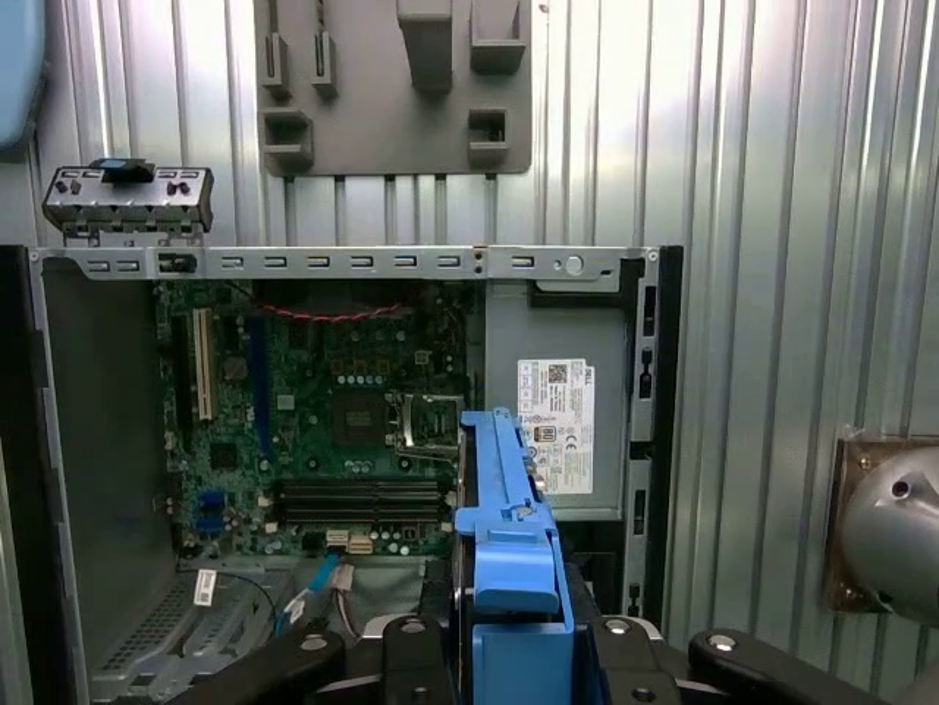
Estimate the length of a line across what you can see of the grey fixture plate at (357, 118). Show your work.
True span ≈ 20.8 cm
Opposite edges: (256, 88), (531, 84)
Apparent span = √((531 − 256)² + (88 − 84)²) = 275 px
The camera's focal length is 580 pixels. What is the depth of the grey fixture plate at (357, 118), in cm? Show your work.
Depth = focal length × true span ÷ apparent span = 580 × 20.8 ÷ 275 = 43.9 cm
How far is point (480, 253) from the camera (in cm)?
29.5
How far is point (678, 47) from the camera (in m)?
0.448
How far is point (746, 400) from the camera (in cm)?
48.9
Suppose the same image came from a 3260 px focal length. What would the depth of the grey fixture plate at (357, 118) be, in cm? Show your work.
Depth = focal length × true span ÷ apparent span = 3260 × 20.8 ÷ 275 = 246.6 cm
